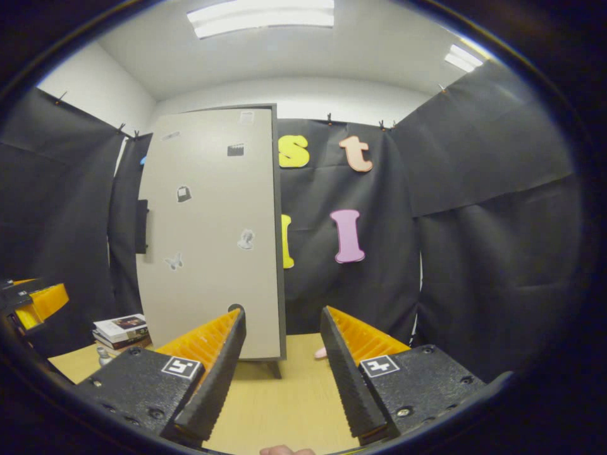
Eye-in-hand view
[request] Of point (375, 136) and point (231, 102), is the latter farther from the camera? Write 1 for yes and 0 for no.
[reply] 1
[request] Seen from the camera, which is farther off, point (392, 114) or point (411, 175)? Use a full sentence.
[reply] Between point (392, 114) and point (411, 175), the more distant from the lens is point (392, 114).
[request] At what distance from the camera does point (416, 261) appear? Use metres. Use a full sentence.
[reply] The camera is separated from point (416, 261) by 0.92 metres.
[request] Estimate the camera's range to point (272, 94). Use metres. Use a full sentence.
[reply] In this image, the depth of point (272, 94) is roughly 1.28 metres.
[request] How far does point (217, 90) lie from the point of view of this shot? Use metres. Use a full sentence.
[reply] From the look of it, point (217, 90) is 1.33 metres from the camera.
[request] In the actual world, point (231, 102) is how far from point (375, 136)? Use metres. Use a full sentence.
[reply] Measured point to point, point (231, 102) and point (375, 136) are 1.16 metres apart.
